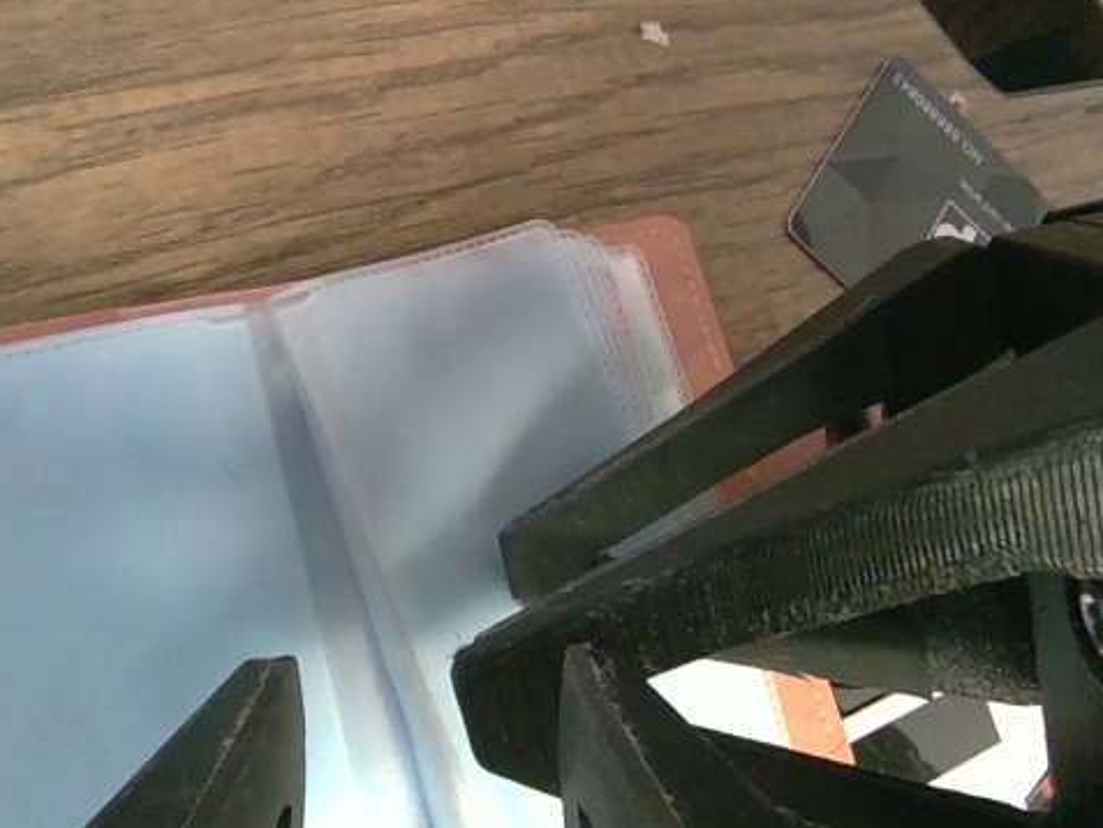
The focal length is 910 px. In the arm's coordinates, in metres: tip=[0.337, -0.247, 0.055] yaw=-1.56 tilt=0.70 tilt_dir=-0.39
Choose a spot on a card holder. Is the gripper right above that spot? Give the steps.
Card holder: pixel (40, 540)
Spot straight below the gripper: (345, 668)
Error right in the image ~ -0.044 m
Error up in the image ~ 0.019 m
Image right, in the arm's axes = (cos(yaw), sin(yaw)) = (cos(-1.56), sin(-1.56)) = (0.011, -1.000)
Image up, in the arm's axes = (-sin(yaw), cos(yaw)) = (1.000, 0.011)
Move = error right * image right + error up * image up = -0.044 * (0.011, -1.000) + 0.019 * (1.000, 0.011) = (0.019, 0.044) m
Goal = tip + move = (0.337, -0.247) + (0.019, 0.044) = (0.356, -0.203) m
Distance to move = sqrt(0.019**2 + 0.044**2) = 0.048 m
Lined up (within 0.02 m)? 0.048 >= 0.02, so no
